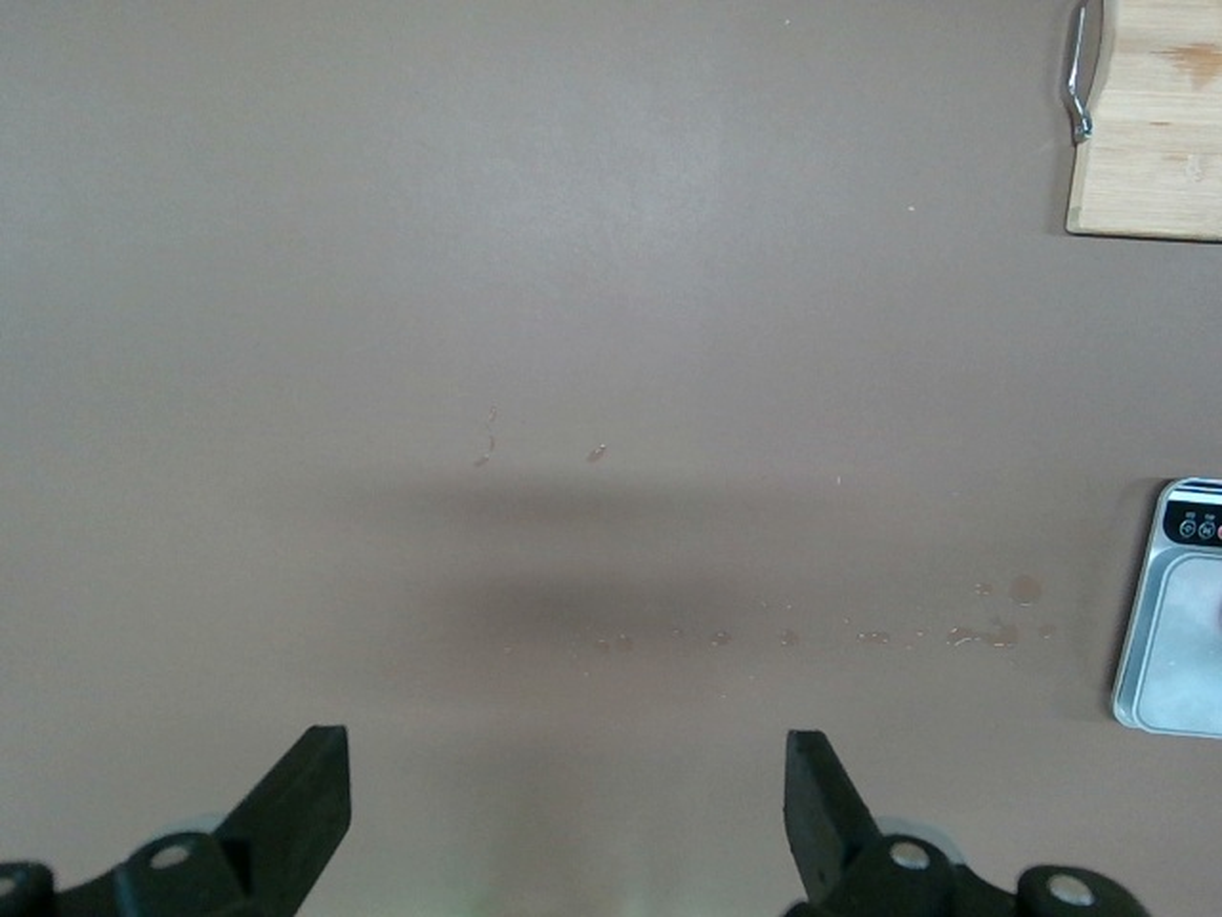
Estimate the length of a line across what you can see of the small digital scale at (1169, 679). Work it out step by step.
Actual span ≈ 18.9 cm
Opposite edges: (1167, 488), (1167, 732)
Span in the image = 732 - 488 = 244 px
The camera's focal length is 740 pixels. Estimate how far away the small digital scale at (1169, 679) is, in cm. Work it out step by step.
Depth = focal length × actual span / span in the image = 740 × 18.9 / 244 = 57.3 cm
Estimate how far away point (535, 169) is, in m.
0.514
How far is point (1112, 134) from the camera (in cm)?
50.5
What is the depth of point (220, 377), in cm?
54.2
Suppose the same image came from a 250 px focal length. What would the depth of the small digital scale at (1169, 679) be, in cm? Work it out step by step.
Depth = focal length × actual span / span in the image = 250 × 18.9 / 244 = 19.4 cm
